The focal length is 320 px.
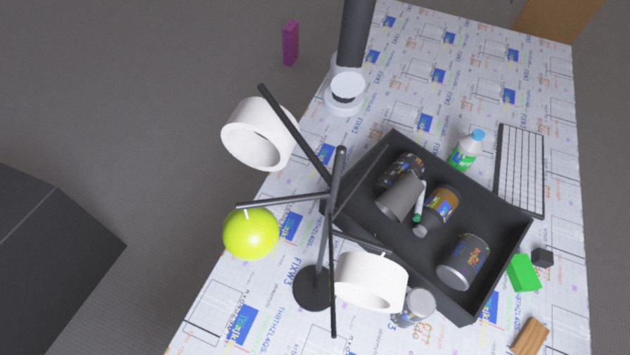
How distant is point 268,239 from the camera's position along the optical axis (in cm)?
36.1

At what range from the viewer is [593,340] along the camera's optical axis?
1.45 meters

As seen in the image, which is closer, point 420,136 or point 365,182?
point 365,182

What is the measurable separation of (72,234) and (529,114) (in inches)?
66.27

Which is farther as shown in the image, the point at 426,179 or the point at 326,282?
the point at 426,179

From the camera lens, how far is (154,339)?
1.37m

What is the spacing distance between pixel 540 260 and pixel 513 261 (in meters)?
0.06

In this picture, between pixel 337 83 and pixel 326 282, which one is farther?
pixel 337 83

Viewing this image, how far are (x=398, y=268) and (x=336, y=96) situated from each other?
636mm

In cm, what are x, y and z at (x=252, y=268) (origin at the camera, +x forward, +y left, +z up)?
(73.5, 14.1, -20.5)

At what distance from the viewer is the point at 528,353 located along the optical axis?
649 mm

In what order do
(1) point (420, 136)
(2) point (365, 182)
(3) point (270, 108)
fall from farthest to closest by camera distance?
(1) point (420, 136), (2) point (365, 182), (3) point (270, 108)

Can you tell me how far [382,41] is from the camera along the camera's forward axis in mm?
1220

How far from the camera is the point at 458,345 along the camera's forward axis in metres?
0.67

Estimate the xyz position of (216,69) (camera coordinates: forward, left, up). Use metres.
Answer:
(2.300, 0.701, 0.766)

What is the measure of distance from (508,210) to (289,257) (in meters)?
0.54

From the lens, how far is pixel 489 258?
0.77 metres

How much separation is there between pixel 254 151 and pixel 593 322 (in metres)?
1.85

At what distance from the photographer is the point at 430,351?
66.0cm

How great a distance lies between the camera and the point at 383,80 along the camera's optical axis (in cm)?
110.0

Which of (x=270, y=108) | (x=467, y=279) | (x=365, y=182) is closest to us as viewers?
(x=270, y=108)

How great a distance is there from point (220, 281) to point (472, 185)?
25.35 inches

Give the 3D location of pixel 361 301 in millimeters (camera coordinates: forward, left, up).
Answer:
(512, -73, -195)
